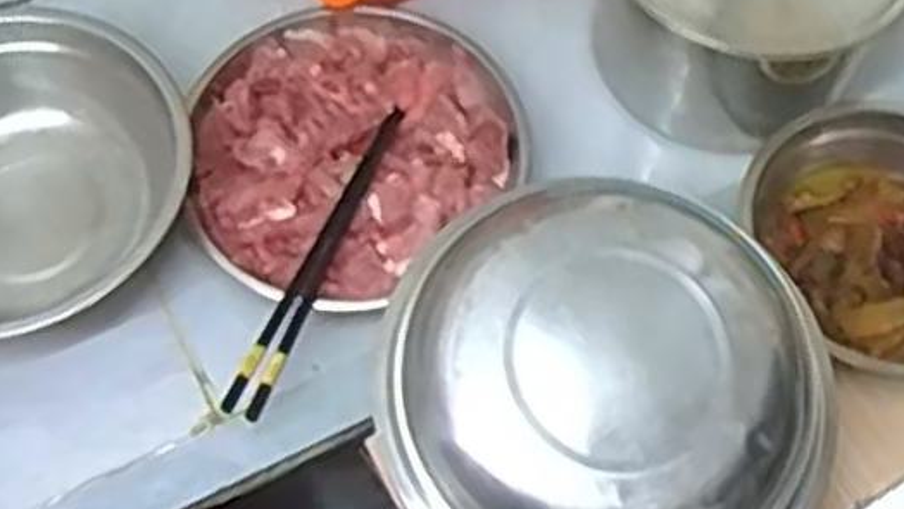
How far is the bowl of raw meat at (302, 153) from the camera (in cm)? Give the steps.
Endpoints: (194, 159), (530, 159)
Real span ≈ 21.0 cm
Span in pixels = 530 − 194 = 336 px
Focal length ≈ 1210 px
Depth = focal length × real span ÷ span in pixels = 1210 × 21.0 ÷ 336 = 75.6 cm
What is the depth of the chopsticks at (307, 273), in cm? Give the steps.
Endpoints: (397, 105), (243, 412)
Real span ≈ 19.5 cm
Span in pixels = √((397 − 243)² + (412 − 105)²) = 343 px
Depth = focal length × real span ÷ span in pixels = 1210 × 19.5 ÷ 343 = 68.8 cm
